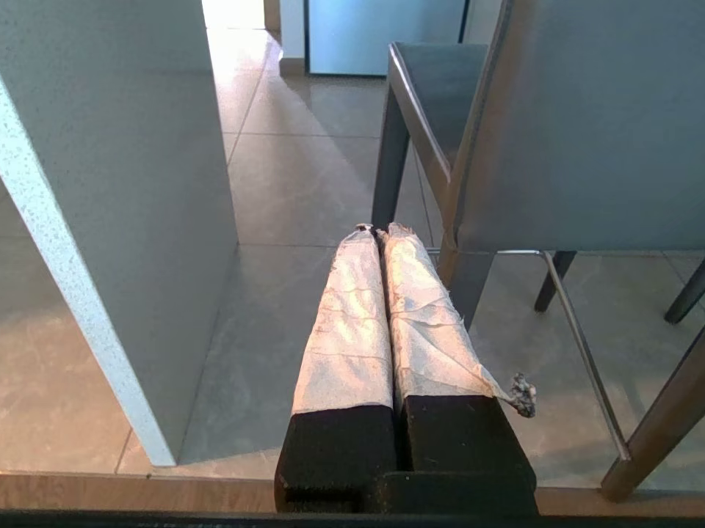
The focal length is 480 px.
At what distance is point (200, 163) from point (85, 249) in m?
0.416

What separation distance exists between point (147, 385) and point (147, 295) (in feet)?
0.409

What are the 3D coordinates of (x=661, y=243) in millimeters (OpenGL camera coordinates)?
(263, 17, -415)

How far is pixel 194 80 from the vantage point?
79.7cm

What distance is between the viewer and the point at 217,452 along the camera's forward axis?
2.612ft

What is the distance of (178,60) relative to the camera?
2.335 ft

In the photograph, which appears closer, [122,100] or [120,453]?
[122,100]

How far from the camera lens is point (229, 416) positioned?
84.5 centimetres

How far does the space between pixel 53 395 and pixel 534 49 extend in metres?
0.943

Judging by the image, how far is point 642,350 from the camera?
1007mm

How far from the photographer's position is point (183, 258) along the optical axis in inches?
31.02

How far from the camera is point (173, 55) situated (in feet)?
2.262

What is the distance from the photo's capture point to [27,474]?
2.438ft

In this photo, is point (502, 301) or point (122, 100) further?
point (502, 301)

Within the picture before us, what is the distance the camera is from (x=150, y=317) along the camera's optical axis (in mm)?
649

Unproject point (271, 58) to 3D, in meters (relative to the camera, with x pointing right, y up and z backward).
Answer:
(-0.366, 0.924, -2.139)

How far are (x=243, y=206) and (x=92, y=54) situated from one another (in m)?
0.855

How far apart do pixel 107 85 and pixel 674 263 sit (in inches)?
51.21

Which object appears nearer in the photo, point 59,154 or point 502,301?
point 59,154

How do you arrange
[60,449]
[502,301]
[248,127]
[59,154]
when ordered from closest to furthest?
1. [59,154]
2. [60,449]
3. [502,301]
4. [248,127]

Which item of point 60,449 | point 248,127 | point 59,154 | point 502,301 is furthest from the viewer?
point 248,127

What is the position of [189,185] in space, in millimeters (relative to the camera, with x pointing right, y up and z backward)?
(-276, 132, -801)

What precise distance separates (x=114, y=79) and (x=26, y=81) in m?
0.157
